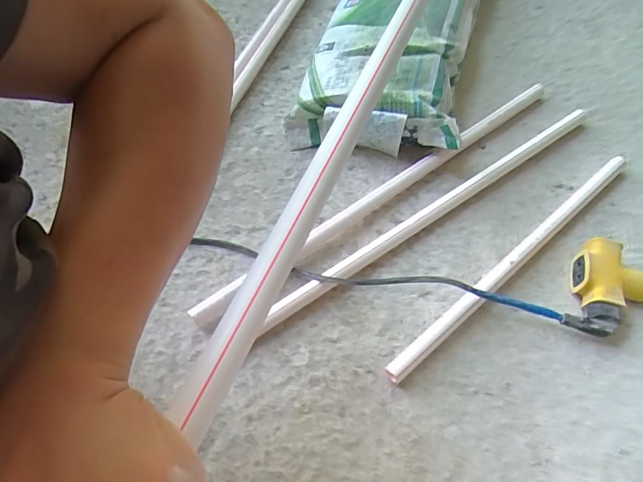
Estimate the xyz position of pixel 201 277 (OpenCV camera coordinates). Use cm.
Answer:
(-14.7, 4.5, 56.1)

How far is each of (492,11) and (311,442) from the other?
0.773 m

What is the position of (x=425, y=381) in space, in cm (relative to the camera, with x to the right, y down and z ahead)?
(11.2, 15.0, 49.1)

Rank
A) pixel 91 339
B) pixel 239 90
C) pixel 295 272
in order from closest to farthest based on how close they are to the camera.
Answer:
1. pixel 91 339
2. pixel 295 272
3. pixel 239 90

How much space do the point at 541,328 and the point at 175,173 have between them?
1.491 ft

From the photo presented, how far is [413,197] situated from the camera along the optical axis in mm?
623

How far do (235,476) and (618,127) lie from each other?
69.3cm

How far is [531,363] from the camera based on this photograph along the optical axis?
50.1cm

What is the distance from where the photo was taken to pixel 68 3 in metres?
0.226

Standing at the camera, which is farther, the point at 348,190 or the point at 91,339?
the point at 348,190

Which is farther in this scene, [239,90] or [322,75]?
[239,90]

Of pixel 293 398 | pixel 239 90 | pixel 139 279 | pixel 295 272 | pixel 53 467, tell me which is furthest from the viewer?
pixel 239 90

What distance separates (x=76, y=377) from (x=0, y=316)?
0.061 m

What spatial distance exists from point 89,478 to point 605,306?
517 millimetres

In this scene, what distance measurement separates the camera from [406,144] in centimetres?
64.4

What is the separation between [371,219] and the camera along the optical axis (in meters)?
0.602

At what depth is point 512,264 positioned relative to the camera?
0.546 meters

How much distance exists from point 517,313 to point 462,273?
0.247 feet

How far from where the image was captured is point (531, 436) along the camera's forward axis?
1.521 ft

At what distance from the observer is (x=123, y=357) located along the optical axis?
0.688ft

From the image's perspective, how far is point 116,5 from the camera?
9.17 inches

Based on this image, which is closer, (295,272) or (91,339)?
(91,339)

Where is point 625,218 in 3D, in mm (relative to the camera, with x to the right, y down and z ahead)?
(398, -30, 603)
